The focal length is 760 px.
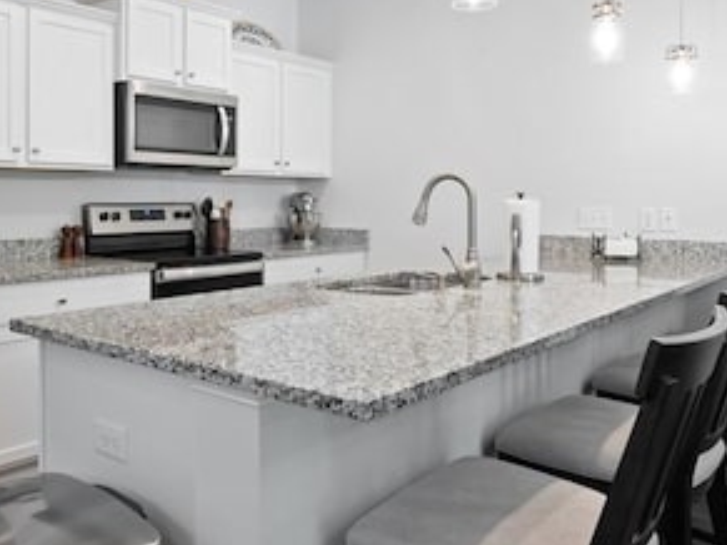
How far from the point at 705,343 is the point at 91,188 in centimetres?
335

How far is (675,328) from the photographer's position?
353cm

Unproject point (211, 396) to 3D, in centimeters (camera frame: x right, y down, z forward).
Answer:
(-27, 21, 133)

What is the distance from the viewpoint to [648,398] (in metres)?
1.13

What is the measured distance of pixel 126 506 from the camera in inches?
56.1

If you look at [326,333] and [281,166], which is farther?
[281,166]

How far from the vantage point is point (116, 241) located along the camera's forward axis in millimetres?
3952

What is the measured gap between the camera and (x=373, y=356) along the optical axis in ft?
4.41

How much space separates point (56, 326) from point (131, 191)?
262 centimetres

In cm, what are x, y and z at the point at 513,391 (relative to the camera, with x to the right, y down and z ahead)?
(40, 31, 216)

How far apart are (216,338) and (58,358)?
1.37 ft

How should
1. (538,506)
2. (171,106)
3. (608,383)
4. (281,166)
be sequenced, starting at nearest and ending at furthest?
(538,506) → (608,383) → (171,106) → (281,166)

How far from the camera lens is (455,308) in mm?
1967

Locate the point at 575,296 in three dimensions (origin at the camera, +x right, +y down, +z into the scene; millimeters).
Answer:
(592, 59, 2249)

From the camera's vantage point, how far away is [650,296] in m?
2.26

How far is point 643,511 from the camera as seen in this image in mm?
1258

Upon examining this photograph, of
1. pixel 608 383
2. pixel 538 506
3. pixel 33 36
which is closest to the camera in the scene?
pixel 538 506

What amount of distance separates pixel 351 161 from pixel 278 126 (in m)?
0.59

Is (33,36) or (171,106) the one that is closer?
(33,36)

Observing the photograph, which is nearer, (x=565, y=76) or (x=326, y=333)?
(x=326, y=333)

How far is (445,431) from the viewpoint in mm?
1830

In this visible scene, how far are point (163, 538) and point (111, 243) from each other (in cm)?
272

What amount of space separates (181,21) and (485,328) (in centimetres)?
289
